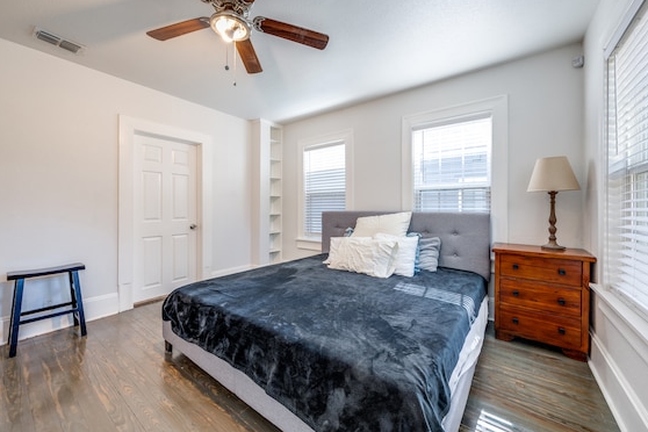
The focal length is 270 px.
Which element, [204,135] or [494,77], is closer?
[494,77]

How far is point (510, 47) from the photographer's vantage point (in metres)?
2.28

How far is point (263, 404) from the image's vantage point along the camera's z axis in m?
1.41

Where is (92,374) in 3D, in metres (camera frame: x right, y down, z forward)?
(-1.57, 1.07, 1.84)

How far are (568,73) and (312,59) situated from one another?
2211mm

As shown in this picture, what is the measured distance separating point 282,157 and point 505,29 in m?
3.22

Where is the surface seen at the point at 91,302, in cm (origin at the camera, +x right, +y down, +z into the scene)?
(-235, 86, 271)

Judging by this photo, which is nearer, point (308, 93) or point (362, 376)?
point (362, 376)

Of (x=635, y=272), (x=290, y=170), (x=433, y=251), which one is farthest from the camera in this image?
(x=290, y=170)

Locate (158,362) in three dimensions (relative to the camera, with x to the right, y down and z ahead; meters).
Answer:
(-1.20, 1.06, 1.98)

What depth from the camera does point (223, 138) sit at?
3.87m

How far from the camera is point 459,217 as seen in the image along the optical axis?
2.67 meters

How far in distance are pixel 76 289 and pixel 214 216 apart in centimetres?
167

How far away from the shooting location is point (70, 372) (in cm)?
187

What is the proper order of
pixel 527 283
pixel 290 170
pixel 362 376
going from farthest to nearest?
pixel 290 170, pixel 527 283, pixel 362 376

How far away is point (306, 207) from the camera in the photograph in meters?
4.22

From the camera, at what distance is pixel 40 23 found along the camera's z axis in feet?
6.43

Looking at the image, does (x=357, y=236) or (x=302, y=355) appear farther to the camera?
(x=357, y=236)

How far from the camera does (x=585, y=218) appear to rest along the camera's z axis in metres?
2.21

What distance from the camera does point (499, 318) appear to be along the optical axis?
7.55 ft

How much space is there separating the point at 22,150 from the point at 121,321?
177 centimetres

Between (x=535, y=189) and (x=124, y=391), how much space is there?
10.5 feet

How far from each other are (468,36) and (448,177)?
1309mm
